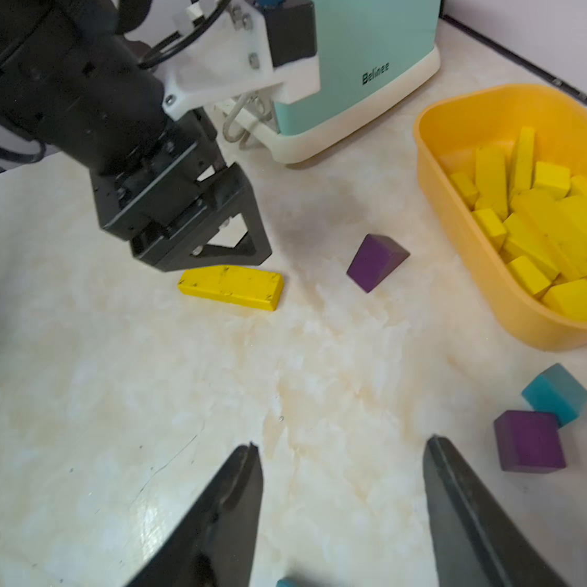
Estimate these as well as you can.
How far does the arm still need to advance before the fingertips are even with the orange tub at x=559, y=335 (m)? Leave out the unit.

0.130

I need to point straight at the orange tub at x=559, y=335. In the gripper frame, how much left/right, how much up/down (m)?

right: 0.145; down: 0.059

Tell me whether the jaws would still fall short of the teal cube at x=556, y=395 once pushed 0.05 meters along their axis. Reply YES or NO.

YES.

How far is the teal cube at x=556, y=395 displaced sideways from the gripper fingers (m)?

right: 0.135

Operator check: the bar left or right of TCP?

left

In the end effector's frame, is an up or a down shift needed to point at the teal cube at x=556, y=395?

down

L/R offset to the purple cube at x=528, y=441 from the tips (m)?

right: 0.113

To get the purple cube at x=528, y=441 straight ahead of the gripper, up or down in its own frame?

down

